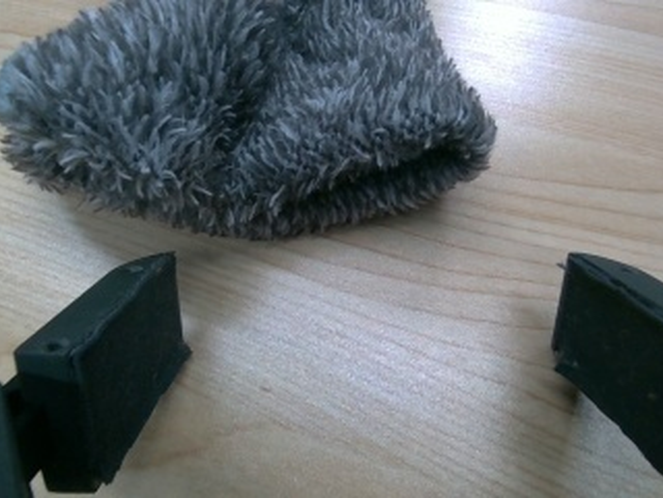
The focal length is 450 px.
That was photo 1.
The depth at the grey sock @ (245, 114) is 4.0 in.
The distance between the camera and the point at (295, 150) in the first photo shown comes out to 3.7 in.
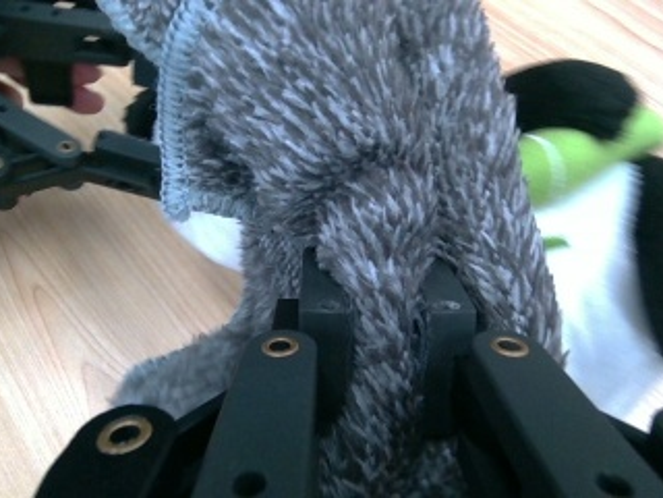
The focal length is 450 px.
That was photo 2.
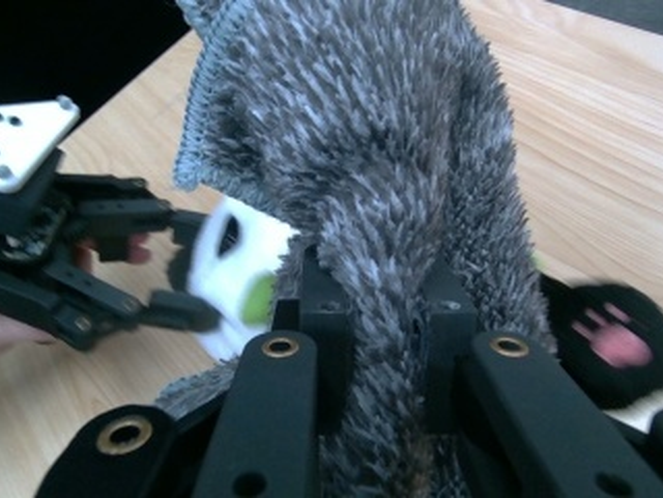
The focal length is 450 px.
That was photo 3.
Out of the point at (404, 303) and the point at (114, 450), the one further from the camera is the point at (404, 303).
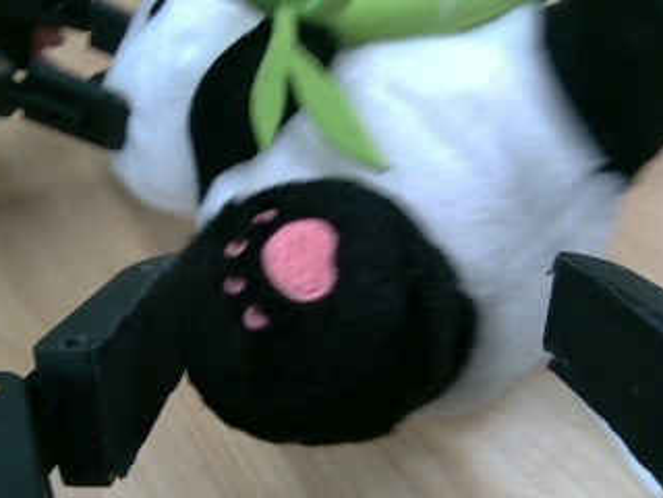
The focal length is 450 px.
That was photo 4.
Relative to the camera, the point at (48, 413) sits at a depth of 2.4 in.
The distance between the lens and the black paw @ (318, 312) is 2.6 in.
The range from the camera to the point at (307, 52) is 4.6 in.
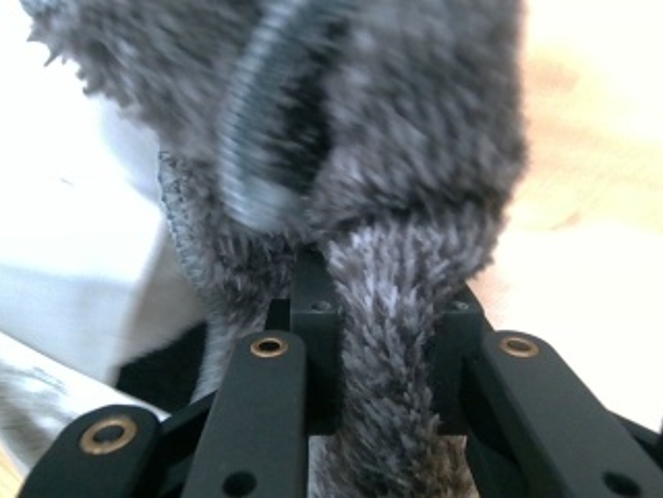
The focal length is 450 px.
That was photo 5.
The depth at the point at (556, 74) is 7.6 in.
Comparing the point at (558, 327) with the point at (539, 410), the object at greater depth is the point at (558, 327).
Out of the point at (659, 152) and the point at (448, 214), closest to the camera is the point at (448, 214).
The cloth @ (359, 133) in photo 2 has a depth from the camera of 3.2 in.
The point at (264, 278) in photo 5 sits 4.8 in from the camera.
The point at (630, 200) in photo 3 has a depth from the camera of 11.1 in.
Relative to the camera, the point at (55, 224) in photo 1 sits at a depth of 4.6 in.
